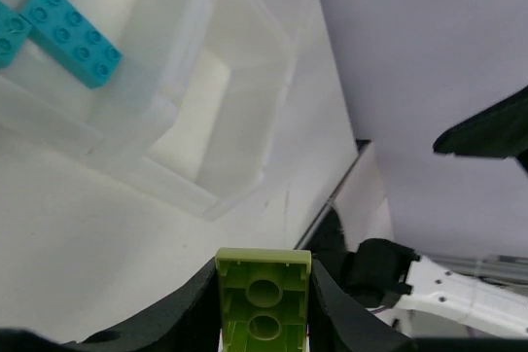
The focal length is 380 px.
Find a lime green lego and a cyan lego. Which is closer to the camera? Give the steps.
Lime green lego: at (264, 283), depth ≈ 13.0 cm
Cyan lego: at (62, 31), depth ≈ 25.5 cm
Depths: 13.0 < 25.5
Answer: lime green lego
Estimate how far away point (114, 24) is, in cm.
30.4
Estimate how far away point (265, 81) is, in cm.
37.8
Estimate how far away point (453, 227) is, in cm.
77.3
